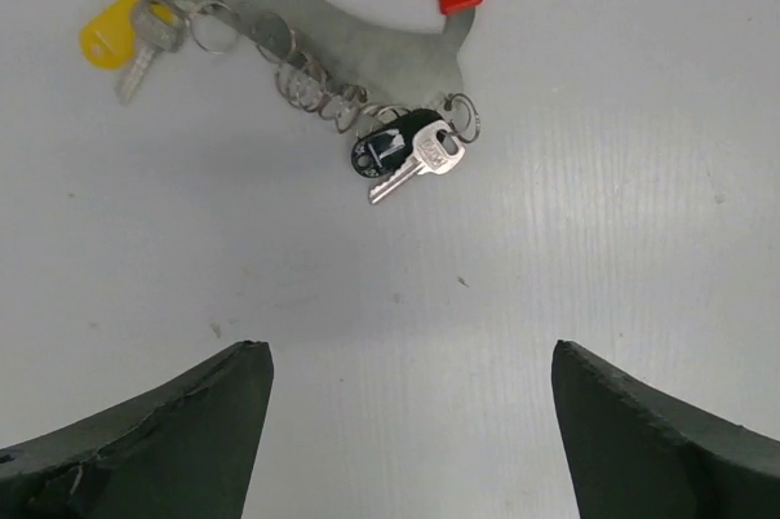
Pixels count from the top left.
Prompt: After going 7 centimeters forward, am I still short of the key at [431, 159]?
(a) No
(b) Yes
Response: (b) Yes

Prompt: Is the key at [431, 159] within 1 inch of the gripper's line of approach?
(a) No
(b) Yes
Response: (a) No

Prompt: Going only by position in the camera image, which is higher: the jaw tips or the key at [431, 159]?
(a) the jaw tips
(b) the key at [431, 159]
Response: (b) the key at [431, 159]

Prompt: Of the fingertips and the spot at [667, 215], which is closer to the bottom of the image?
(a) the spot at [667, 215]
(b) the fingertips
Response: (b) the fingertips

